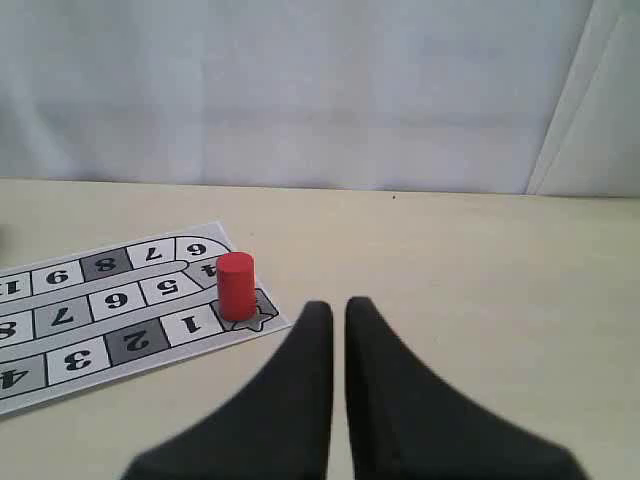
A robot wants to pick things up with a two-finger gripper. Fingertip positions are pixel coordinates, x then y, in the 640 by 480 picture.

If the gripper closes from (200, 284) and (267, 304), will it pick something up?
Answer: Yes

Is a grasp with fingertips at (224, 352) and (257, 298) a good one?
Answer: No

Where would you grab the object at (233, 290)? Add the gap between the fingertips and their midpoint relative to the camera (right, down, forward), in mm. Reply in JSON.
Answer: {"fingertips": [[205, 293], [266, 288]], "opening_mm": 54, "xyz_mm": [-75, 64, 448]}

